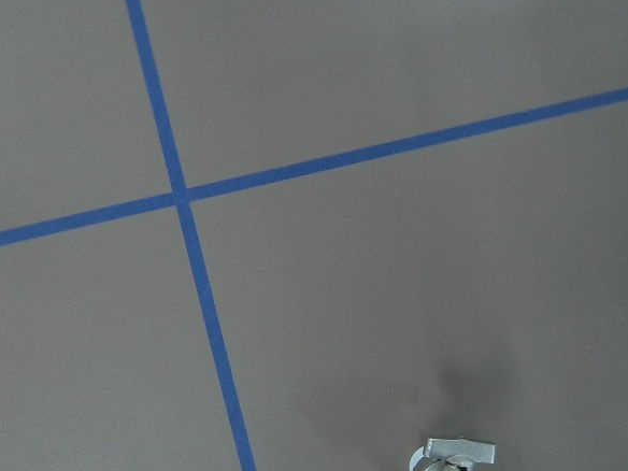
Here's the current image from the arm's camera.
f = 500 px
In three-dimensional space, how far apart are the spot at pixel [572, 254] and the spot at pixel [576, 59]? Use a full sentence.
distance from the spot at pixel [572, 254] to the spot at pixel [576, 59] is roughly 0.150 metres
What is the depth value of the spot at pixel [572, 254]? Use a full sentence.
The distance between the camera and the spot at pixel [572, 254] comes out to 0.381 metres.
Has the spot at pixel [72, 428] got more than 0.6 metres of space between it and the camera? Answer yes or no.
no
